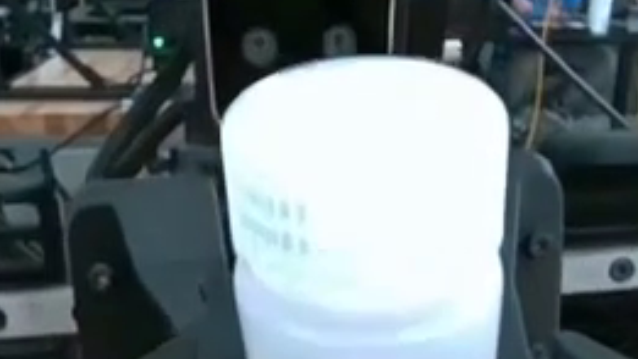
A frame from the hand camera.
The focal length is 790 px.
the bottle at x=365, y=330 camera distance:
3.4 in
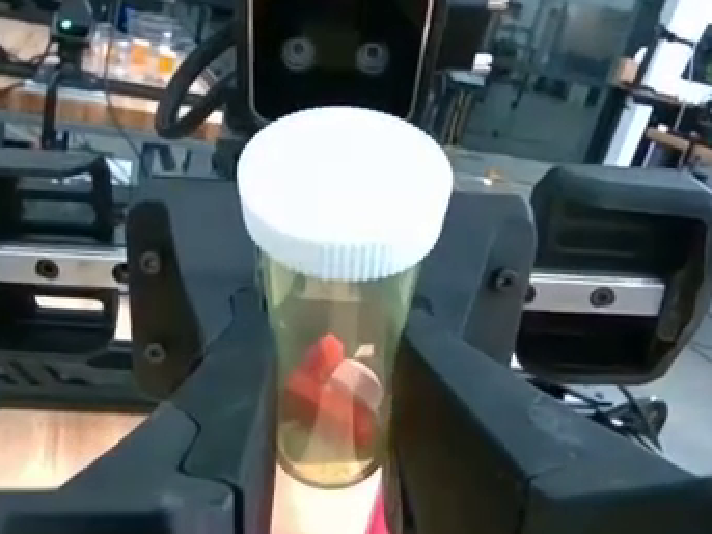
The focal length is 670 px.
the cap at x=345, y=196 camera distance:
3.1 in
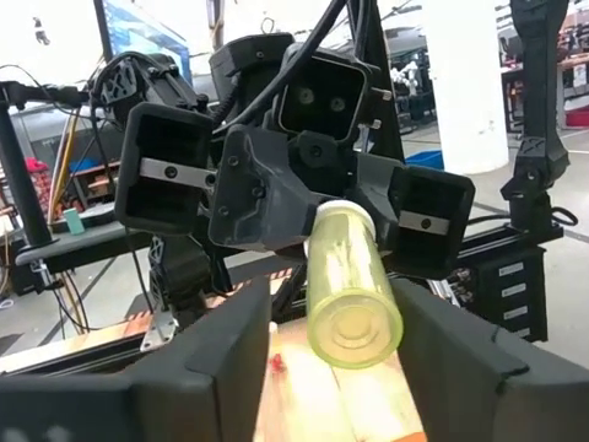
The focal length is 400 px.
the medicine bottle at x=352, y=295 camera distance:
3.5 in
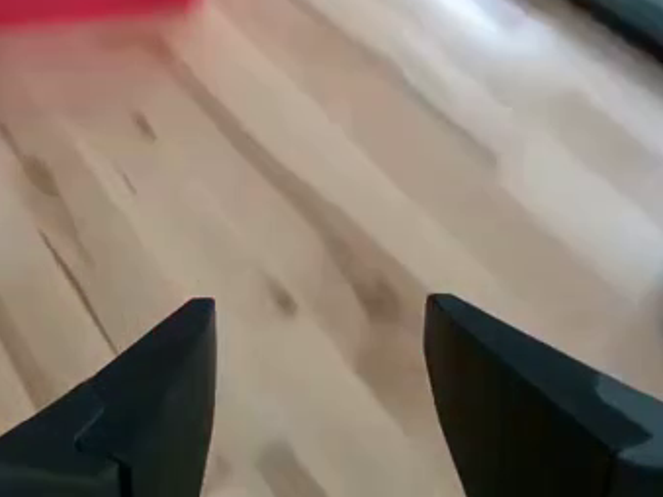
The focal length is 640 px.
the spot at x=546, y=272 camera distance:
13.1 in
